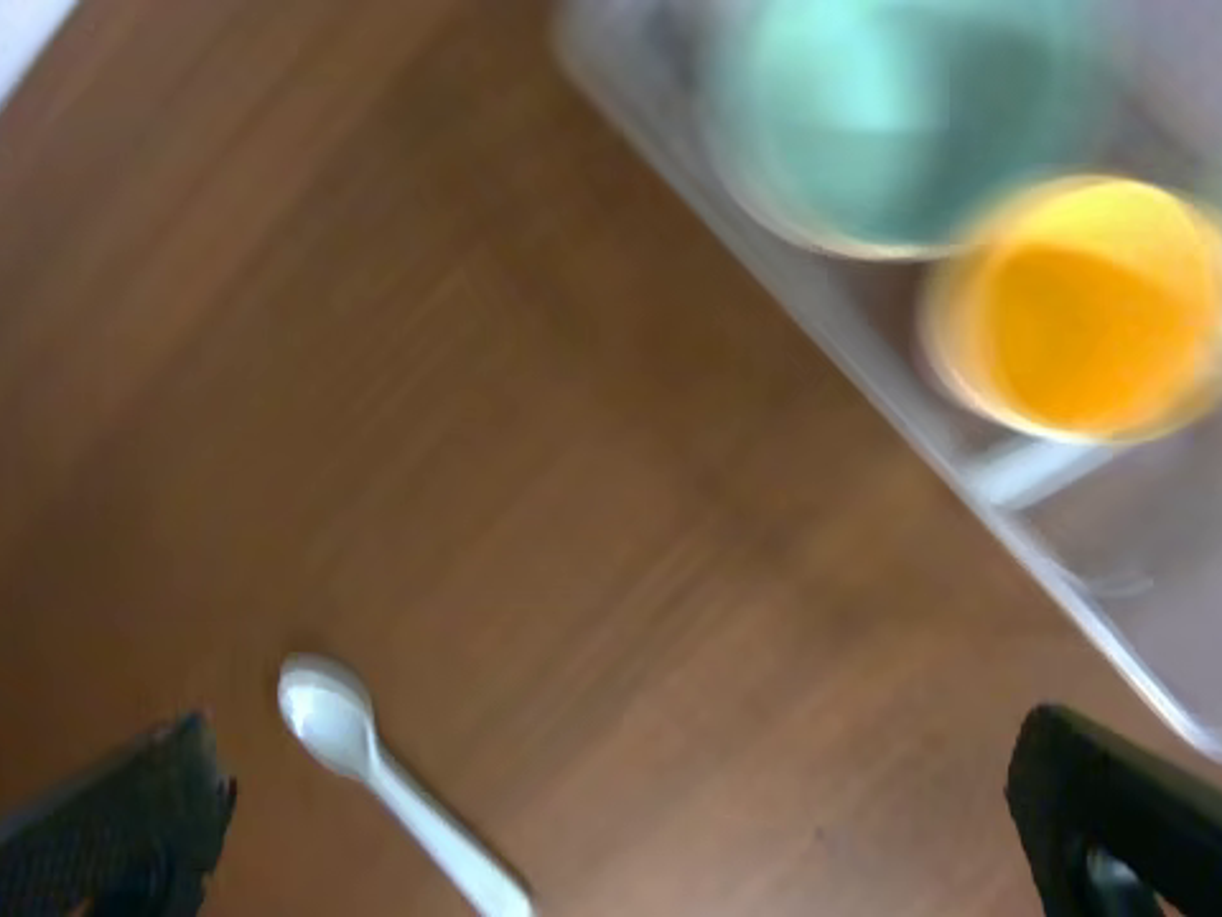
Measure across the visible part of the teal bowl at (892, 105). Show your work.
Physical span ≈ 15.9 cm
Edges: (703, 129), (1095, 129)
Span in the image = 1095 - 703 = 392 px
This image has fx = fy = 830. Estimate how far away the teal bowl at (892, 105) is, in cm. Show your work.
Depth = focal length × physical span / span in the image = 830 × 15.9 / 392 = 33.7 cm
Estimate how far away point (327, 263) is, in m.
0.392
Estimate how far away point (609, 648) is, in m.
0.381
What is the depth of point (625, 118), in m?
0.364
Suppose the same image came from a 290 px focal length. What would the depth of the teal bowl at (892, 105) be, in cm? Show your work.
Depth = focal length × physical span / span in the image = 290 × 15.9 / 392 = 11.8 cm
